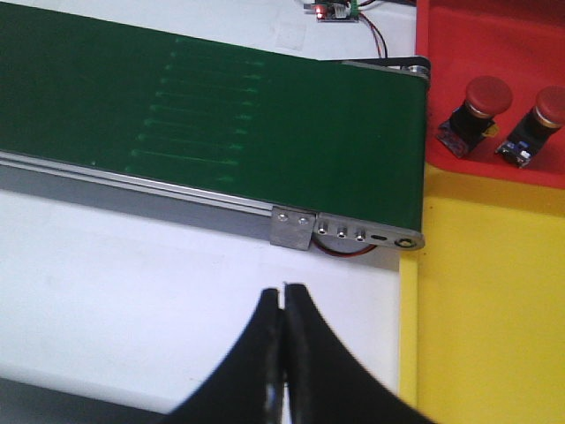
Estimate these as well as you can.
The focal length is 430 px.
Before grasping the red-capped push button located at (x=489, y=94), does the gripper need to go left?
no
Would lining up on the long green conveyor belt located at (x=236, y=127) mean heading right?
no
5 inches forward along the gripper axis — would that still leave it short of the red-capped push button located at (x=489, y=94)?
yes
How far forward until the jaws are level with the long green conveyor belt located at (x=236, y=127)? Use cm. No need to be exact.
25 centimetres
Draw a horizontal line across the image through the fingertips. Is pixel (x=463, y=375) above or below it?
below
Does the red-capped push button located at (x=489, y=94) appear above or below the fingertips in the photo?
above
